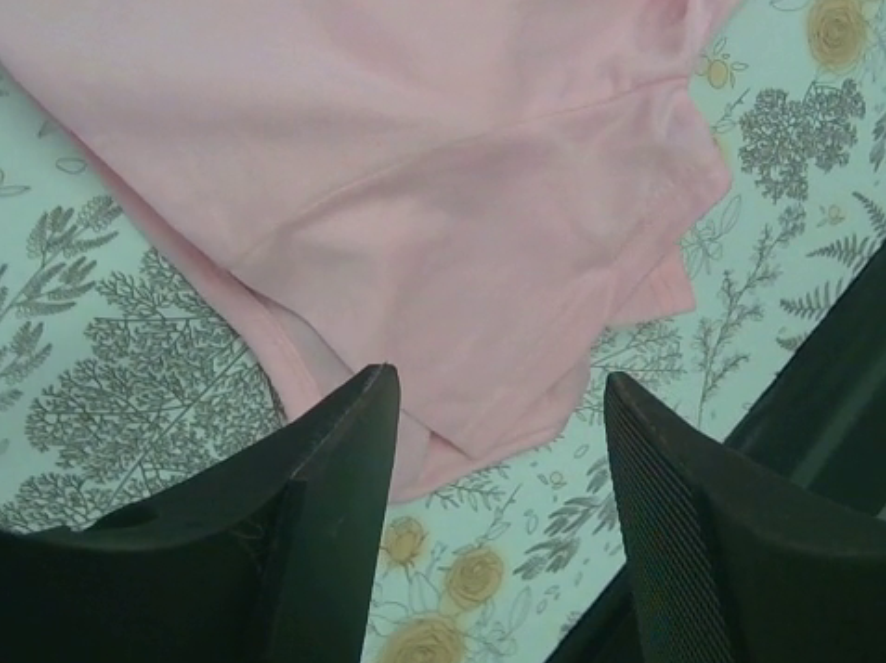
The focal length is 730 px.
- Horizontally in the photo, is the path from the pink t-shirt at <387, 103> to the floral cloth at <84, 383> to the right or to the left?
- Left.
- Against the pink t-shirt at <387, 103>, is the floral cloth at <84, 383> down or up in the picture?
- Down.
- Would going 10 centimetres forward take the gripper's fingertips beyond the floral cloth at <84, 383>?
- Yes.
